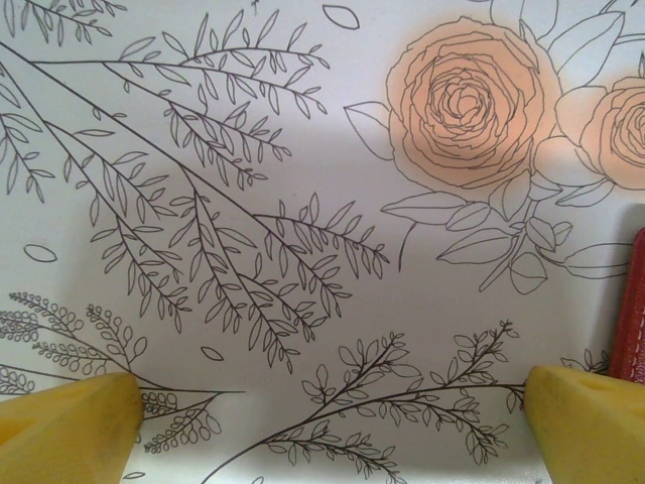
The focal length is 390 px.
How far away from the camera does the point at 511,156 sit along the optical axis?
0.091m

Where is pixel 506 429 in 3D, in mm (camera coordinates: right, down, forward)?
(44, 45, 94)

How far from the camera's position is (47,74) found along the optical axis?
0.298 ft

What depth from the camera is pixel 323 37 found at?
90mm

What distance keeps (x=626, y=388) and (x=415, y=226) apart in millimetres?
52

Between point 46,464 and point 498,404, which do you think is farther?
point 498,404

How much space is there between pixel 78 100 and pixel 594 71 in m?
0.121

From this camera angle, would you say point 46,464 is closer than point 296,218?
Yes

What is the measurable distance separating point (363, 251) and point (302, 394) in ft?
0.123

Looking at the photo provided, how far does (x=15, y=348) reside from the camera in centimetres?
9.4

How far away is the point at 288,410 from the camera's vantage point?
9.5 cm

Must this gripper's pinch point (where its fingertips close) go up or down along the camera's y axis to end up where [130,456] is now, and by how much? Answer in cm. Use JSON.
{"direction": "down", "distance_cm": 1.8}

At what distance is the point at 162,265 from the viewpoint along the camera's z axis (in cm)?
9.3

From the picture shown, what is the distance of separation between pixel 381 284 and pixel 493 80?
54 millimetres

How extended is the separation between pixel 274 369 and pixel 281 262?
2.6cm

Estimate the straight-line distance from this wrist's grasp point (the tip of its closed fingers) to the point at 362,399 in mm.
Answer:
8

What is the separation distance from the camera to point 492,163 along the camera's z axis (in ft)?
0.299

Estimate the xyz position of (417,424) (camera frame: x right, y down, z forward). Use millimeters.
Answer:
(22, 44, 95)

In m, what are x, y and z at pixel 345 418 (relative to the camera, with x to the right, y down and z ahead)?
(0.005, 0.043, 0.095)

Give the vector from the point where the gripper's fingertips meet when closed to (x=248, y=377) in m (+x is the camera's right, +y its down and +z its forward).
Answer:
(-0.020, -0.002, 0.001)

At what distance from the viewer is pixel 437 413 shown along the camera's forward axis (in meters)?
0.094

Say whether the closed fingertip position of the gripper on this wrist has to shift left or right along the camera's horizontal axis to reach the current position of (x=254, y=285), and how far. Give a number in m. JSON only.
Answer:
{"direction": "left", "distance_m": 0.019}

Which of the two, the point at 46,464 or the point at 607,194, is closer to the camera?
the point at 46,464

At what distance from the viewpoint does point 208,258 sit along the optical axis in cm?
9.3
